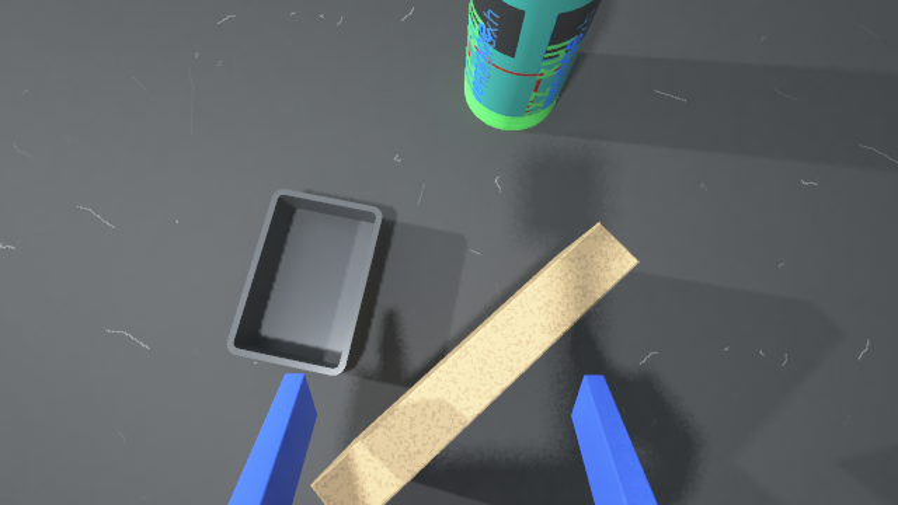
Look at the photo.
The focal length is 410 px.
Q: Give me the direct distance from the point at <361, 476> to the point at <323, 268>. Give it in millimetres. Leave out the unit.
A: 113
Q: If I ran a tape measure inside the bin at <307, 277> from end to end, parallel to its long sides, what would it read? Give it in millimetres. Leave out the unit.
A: 77
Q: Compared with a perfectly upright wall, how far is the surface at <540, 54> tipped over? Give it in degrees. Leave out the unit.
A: 0
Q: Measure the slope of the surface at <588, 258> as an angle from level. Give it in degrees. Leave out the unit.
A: 0
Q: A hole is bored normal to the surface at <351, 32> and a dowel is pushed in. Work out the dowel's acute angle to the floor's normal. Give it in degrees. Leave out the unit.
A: 0
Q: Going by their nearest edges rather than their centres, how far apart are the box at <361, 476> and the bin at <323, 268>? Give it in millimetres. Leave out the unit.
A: 27
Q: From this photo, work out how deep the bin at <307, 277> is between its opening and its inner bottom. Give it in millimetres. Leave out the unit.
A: 22
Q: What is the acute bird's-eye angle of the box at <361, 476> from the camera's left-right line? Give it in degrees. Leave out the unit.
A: 41
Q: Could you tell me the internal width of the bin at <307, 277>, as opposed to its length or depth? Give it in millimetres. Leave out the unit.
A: 51
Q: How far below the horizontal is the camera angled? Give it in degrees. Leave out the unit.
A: 78
